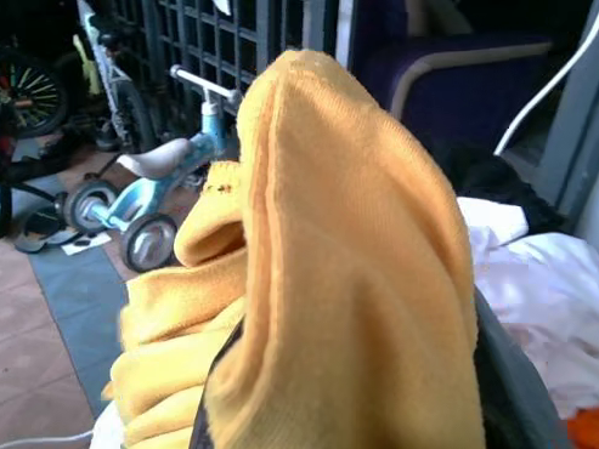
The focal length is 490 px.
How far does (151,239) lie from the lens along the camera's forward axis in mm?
1306

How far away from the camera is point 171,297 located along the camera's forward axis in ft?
0.374

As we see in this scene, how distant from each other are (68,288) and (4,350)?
21.2 centimetres

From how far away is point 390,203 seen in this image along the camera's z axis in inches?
2.65

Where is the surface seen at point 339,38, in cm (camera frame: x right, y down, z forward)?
(10.9, -49.8, 131.5)

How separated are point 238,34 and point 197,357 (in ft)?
4.731

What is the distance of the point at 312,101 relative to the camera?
0.069 m

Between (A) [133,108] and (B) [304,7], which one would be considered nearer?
(B) [304,7]

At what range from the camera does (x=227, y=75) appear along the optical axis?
155.3 centimetres

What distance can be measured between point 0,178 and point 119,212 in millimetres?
354

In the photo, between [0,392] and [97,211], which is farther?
[97,211]

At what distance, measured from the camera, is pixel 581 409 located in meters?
0.344

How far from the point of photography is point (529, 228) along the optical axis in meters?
0.423

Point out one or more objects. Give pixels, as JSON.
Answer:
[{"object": "yellow garment", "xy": [339, 250]}]

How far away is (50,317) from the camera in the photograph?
3.978ft

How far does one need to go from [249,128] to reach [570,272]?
0.390 metres

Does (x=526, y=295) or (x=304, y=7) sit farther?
(x=304, y=7)

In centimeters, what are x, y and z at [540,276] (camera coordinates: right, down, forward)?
(18.3, 3.9, 37.0)
